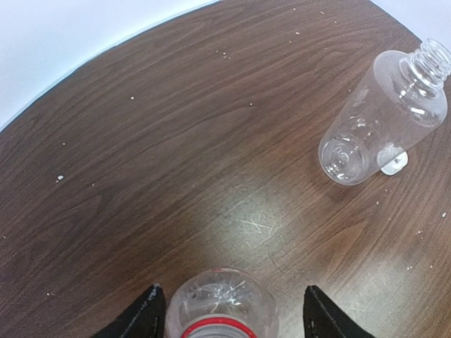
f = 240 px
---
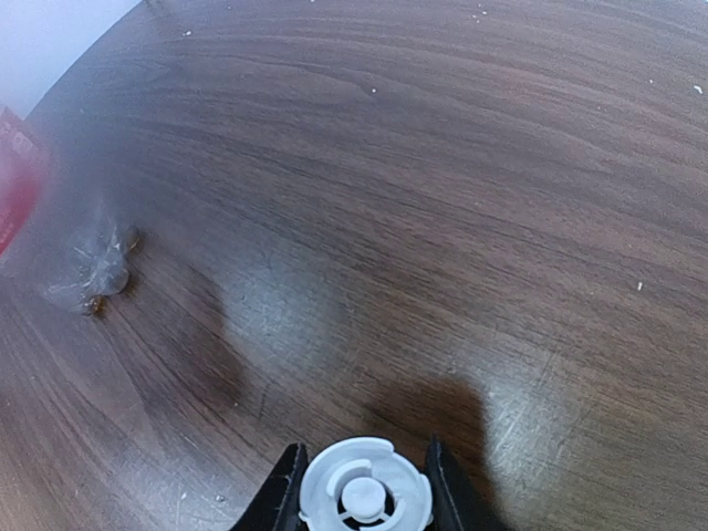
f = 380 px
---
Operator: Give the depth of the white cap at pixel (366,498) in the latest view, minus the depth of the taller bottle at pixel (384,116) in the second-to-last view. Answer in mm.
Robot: -64 mm
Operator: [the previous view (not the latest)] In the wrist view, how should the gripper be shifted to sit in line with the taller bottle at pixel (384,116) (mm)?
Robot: right: 104 mm, up: 67 mm
